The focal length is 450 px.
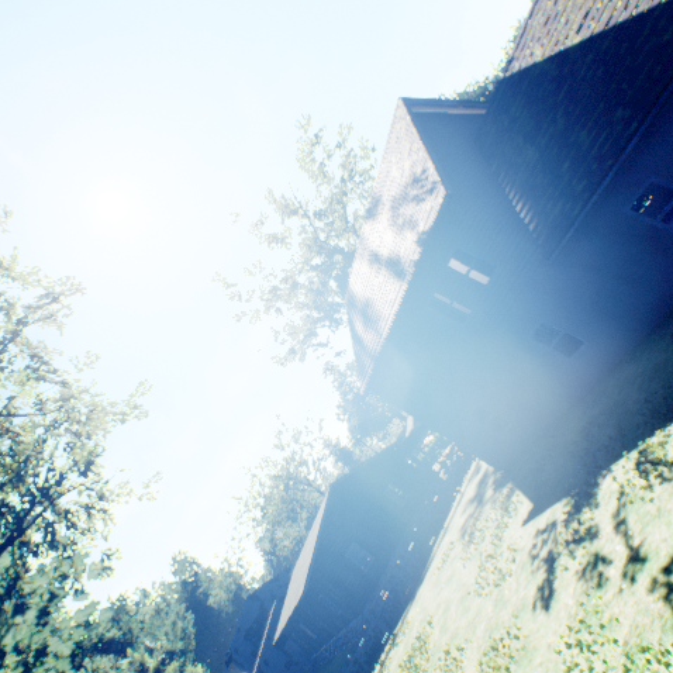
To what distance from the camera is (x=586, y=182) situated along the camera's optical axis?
12.1 metres

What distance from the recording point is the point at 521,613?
10.3 metres

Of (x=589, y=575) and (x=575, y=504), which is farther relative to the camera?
(x=575, y=504)

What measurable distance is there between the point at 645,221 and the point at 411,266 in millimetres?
6824

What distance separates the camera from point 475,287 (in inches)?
613

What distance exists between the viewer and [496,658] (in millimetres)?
10084

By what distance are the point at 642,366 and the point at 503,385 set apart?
5445 mm

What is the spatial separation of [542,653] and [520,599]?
2336mm

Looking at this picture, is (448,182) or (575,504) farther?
(448,182)

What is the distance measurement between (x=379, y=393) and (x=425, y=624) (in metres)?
9.41

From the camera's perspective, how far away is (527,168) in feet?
47.6

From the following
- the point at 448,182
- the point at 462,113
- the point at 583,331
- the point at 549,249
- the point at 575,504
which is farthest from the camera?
the point at 462,113

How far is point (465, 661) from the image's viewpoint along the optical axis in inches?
454

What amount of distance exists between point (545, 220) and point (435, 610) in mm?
14108

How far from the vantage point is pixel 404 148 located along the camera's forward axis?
57.5 feet

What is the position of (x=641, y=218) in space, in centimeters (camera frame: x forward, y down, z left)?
(1185, -298, -771)

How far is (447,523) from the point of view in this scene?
24658 mm

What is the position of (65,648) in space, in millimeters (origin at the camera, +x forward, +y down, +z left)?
(15430, 11085, 9641)

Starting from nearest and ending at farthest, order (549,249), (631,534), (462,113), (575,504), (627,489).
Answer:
(631,534) → (627,489) → (575,504) → (549,249) → (462,113)

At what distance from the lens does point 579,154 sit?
1235 centimetres

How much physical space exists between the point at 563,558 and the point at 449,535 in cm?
1309

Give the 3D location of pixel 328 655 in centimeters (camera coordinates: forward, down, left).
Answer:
(3674, 2624, 68)

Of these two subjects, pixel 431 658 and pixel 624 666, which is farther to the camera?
pixel 431 658
